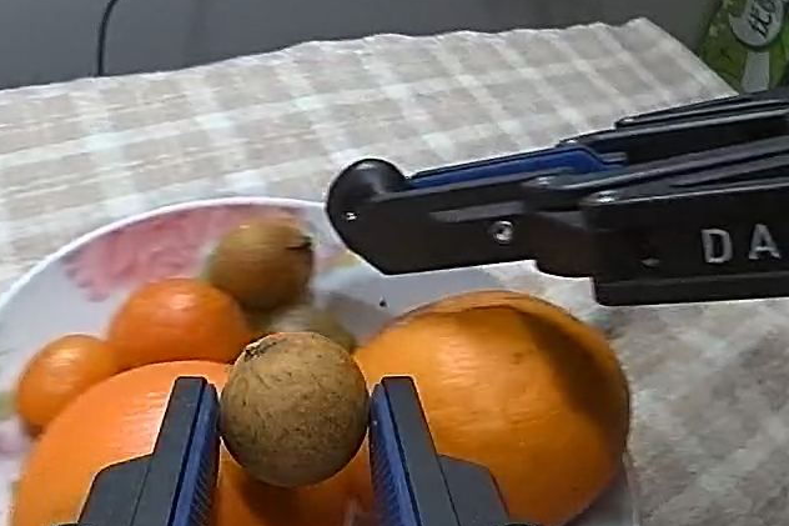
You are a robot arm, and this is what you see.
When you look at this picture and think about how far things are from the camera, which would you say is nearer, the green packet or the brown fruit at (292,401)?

the brown fruit

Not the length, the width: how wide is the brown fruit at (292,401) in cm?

2.2 centimetres

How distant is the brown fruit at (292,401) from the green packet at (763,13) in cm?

85.5 centimetres

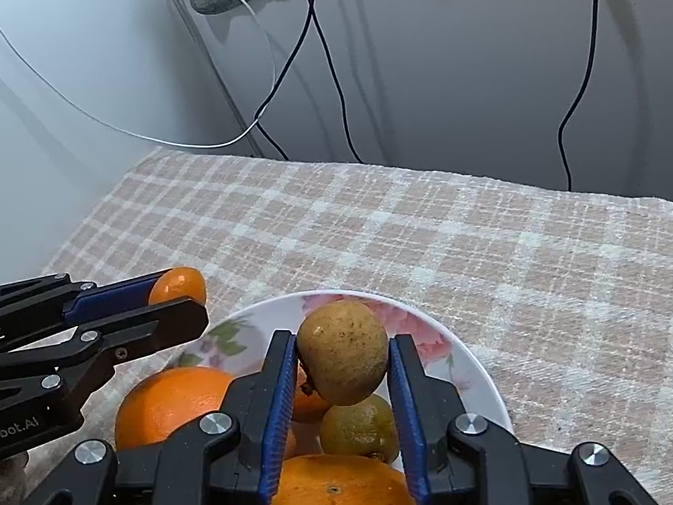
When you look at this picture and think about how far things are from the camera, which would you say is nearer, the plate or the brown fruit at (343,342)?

the brown fruit

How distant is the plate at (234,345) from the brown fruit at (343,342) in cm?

11.1 centimetres

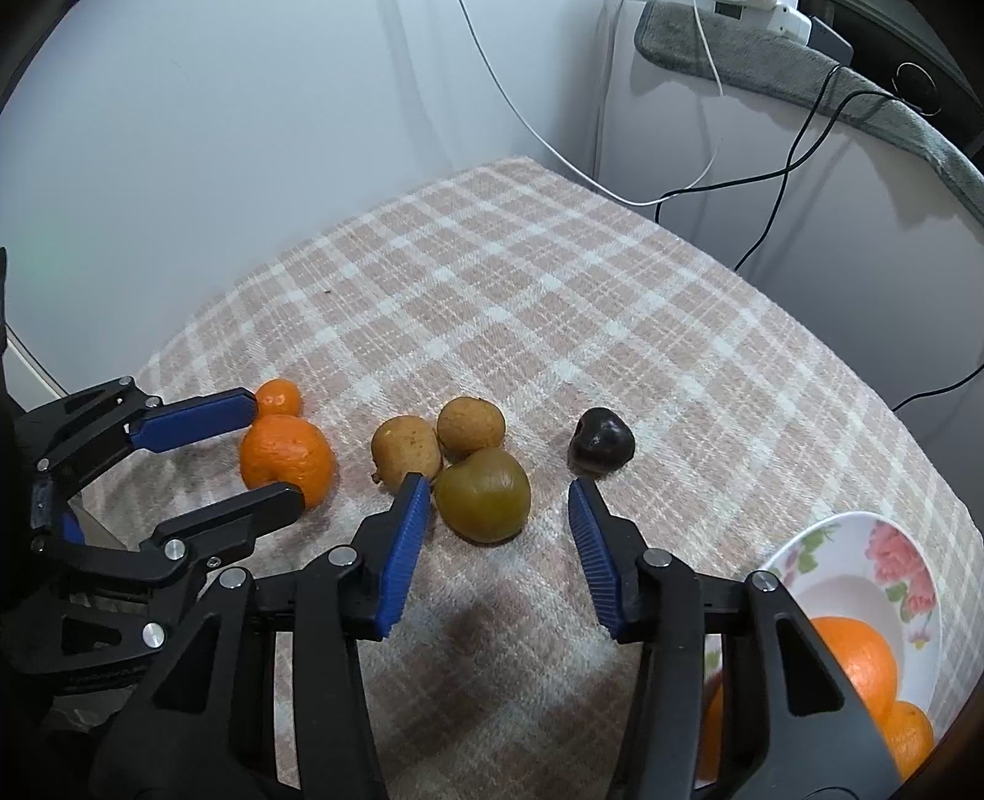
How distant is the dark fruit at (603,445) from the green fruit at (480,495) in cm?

4.9 centimetres

